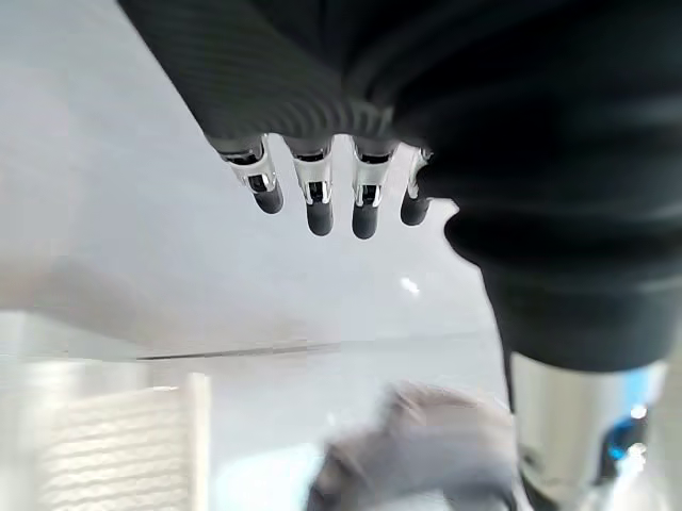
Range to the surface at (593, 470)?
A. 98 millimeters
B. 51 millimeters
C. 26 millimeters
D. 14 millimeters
A
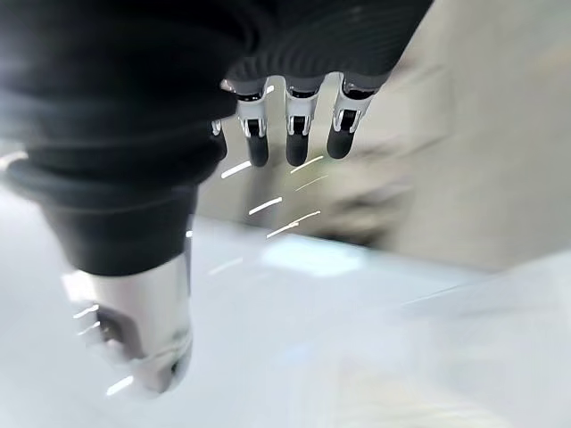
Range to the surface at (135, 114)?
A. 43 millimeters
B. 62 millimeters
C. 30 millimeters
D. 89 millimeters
A
